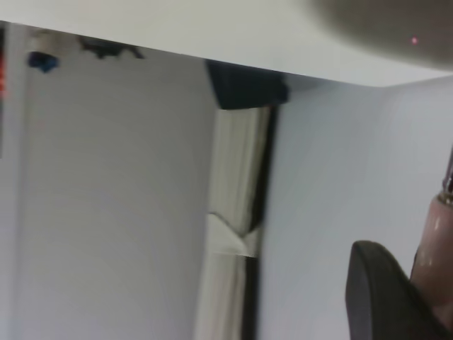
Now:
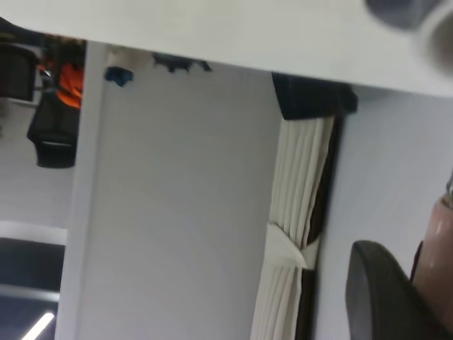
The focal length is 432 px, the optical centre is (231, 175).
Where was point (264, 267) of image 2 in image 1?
[205, 257]
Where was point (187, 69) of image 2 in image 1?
[117, 55]
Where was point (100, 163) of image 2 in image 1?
[26, 156]
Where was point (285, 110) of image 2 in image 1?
[221, 99]
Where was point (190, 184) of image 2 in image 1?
[125, 176]
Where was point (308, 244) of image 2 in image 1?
[248, 232]
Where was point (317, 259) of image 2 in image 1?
[258, 247]
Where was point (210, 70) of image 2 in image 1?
[142, 57]
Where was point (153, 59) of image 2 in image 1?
[80, 45]
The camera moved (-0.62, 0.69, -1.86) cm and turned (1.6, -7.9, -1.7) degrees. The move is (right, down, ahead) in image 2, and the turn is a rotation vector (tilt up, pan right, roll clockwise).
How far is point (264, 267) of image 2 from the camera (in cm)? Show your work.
Match in image 1: (205, 257)
Lens distortion: small
Without the rotation = (205, 257) rotated by (-1.6, 7.9, 1.7) degrees = (262, 270)
Parallax in y = 270 - 267 = 3 px, too small to triangulate
Depth ≈ 132.9 cm
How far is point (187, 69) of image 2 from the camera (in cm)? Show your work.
Match in image 1: (117, 55)
Lens distortion: small
Without the rotation = (117, 55) rotated by (-1.6, 7.9, 1.7) degrees = (183, 68)
Parallax in x = 183 - 187 = -4 px, too small to triangulate
Depth ≈ 148.2 cm
